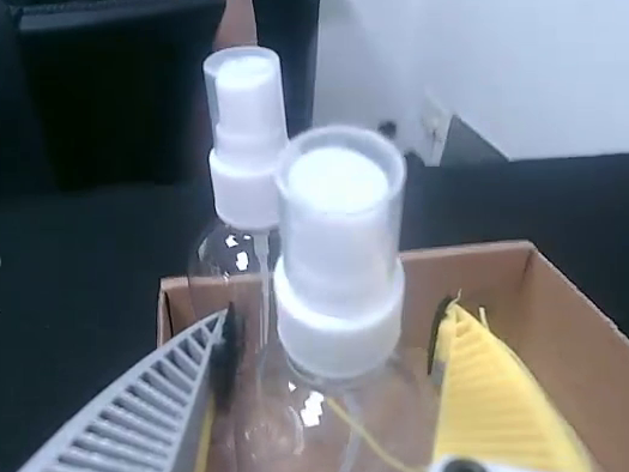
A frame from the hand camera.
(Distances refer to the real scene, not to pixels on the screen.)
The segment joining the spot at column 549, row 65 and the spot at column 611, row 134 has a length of twenty centimetres.
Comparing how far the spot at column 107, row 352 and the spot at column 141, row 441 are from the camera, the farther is the spot at column 107, row 352.
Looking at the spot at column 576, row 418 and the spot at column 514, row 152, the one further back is the spot at column 514, row 152.
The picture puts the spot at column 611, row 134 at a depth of ninety centimetres.
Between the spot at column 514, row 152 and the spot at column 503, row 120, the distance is eight centimetres.
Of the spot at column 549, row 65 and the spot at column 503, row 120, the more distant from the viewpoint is the spot at column 503, row 120.
